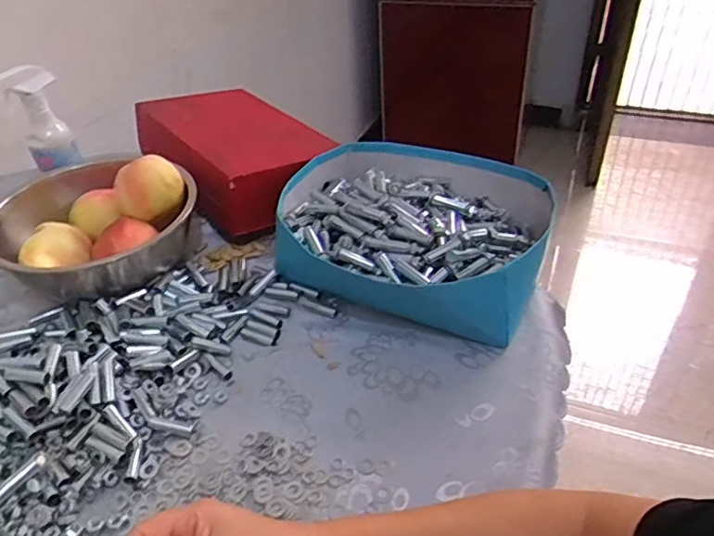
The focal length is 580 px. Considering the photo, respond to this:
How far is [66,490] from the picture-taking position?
0.473 m

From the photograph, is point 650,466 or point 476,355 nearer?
point 476,355

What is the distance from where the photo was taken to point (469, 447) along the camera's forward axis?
0.502 metres

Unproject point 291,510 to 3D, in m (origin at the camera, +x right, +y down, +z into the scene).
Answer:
(-0.052, 0.195, 0.463)

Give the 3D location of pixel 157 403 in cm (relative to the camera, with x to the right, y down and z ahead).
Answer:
(-18.6, 12.6, 53.6)

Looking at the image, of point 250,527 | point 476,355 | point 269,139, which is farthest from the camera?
point 269,139

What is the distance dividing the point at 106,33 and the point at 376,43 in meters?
1.298

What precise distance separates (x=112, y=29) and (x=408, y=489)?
41.85 inches

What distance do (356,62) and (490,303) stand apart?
188.2 cm

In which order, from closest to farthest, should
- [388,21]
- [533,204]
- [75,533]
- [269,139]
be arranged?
[75,533], [533,204], [269,139], [388,21]

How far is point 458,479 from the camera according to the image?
47.9 cm

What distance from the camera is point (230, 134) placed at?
0.833 metres

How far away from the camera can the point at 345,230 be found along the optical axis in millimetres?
620

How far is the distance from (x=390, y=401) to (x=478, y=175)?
32.4 cm

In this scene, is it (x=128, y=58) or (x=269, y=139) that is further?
(x=128, y=58)

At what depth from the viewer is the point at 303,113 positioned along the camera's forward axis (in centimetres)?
233.6

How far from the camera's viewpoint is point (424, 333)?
612 millimetres

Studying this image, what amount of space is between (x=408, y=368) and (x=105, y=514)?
0.295 m

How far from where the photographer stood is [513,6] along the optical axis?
185.3 centimetres

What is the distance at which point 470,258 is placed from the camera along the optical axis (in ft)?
1.912

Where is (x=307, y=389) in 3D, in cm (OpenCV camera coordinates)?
(-4.8, 11.9, 56.3)

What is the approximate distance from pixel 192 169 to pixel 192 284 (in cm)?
16.9

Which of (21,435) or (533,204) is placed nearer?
(21,435)
